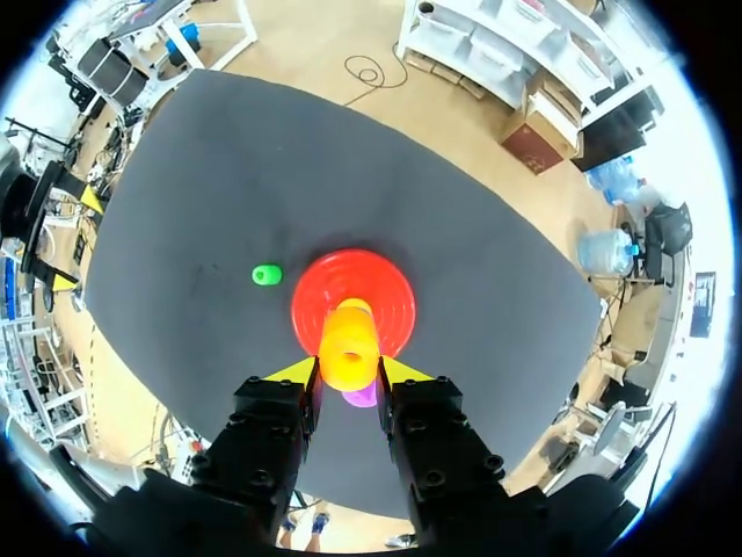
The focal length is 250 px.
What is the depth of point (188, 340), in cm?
34.6
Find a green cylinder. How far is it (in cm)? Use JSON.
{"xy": [267, 275], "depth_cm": 30.8}
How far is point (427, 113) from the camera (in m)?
1.12
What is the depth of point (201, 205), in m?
0.35
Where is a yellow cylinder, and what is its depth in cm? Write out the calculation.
Location: (349, 354)
Endpoints: (319, 349), (377, 341)
Size in the image = sqrt((377 - 319)**2 + (349 - 341)**2) = 59 px
True size ~ 3.1 cm
Distance from the camera = focal length * true size / size in the image = 250 * 3.1 / 59 = 13.1 cm
